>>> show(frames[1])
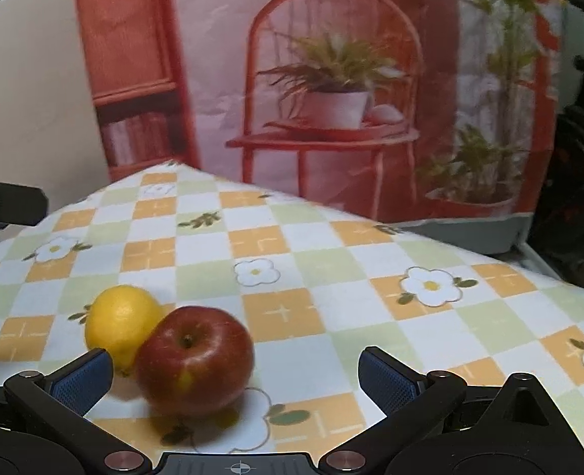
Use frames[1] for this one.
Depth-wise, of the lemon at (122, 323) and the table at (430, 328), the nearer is the lemon.
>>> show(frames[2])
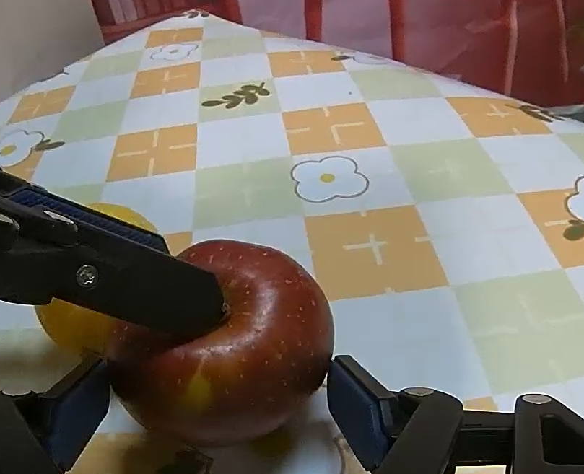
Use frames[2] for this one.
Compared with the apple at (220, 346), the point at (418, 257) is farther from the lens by 0.112m.
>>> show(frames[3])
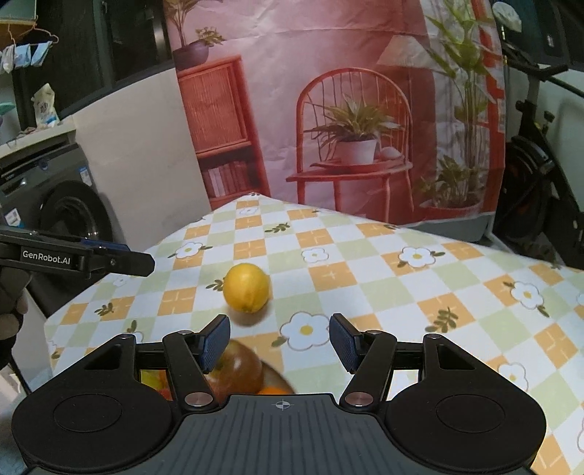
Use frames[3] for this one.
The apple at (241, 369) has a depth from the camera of 0.197m.
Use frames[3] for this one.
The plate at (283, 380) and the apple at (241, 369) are 0.039m apart.
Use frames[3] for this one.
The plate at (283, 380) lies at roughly 0.212m from the camera.
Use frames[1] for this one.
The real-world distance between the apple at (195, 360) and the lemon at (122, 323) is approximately 0.064m.
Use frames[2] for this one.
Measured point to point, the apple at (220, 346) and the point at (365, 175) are 0.180m apart.
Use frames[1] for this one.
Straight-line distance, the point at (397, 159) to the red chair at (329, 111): 0.218m.
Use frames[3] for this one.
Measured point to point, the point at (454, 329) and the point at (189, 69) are 0.911m apart.
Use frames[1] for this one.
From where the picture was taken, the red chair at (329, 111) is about 0.811m away.
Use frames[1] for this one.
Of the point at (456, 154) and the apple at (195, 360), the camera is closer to the apple at (195, 360).
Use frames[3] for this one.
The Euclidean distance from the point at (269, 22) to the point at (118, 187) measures 1.002m.
